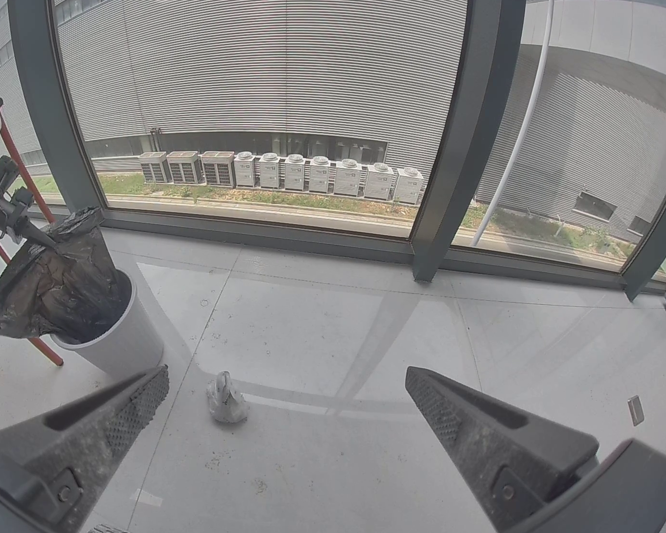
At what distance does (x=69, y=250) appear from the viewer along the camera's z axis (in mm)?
305

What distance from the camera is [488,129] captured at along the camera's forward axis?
1.667 ft

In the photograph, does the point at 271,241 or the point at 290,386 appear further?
the point at 271,241

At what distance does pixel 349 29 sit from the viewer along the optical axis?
1.561 feet

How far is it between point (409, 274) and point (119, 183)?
4.069 ft

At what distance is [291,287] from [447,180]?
0.566 metres

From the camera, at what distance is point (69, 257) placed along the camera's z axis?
309 millimetres

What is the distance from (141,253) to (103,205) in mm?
428

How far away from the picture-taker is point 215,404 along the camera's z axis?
0.465 meters

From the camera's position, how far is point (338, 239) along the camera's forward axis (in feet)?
2.945

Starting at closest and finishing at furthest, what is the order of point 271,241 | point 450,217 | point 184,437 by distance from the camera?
point 184,437 < point 450,217 < point 271,241

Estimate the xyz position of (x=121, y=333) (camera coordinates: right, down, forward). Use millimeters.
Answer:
(-401, 140, 372)

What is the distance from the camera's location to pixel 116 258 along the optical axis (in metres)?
0.756

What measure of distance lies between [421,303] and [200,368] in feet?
2.238

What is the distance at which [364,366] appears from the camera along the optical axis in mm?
637

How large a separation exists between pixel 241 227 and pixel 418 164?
2.145ft

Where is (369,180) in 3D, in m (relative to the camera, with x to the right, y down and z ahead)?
(0.122, -0.275, 0.787)

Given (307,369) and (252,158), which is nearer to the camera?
(307,369)

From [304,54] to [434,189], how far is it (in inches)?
21.30

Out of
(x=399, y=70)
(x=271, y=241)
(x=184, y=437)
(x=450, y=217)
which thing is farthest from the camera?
(x=271, y=241)

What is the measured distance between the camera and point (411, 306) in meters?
0.796

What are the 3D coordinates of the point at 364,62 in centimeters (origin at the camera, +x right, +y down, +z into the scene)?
(10.3, -52.3, 53.8)

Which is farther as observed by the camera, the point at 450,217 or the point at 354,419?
the point at 450,217
